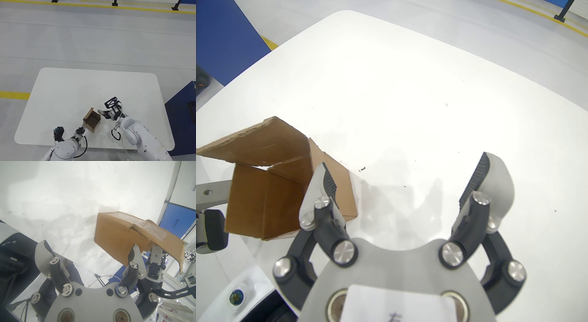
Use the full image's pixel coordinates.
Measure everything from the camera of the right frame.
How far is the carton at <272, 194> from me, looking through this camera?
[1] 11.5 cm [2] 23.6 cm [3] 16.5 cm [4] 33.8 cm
[3] 16.5 cm
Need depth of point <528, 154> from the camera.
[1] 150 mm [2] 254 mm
[2] 254 mm
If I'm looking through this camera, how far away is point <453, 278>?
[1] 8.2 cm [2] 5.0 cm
[2] 5.0 cm
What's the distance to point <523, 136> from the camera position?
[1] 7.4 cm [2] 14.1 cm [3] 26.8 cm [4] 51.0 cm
[3] 26.8 cm
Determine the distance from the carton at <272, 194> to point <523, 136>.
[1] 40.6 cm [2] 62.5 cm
[1] 40.6 cm
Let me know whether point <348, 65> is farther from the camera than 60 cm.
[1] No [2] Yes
[1] No
